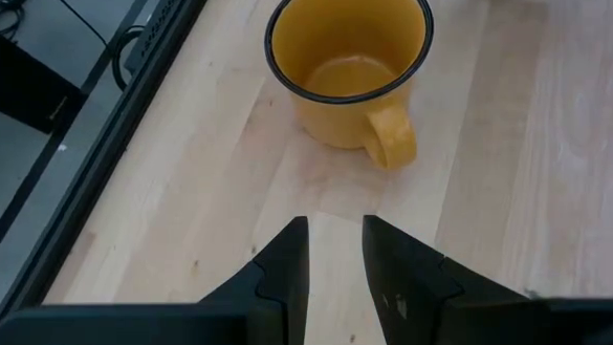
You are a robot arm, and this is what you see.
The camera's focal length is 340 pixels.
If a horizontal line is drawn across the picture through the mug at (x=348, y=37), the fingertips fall below it.
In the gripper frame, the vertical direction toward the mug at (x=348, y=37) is up.
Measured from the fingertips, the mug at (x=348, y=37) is 231 mm away.
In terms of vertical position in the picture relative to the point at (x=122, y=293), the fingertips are further up.
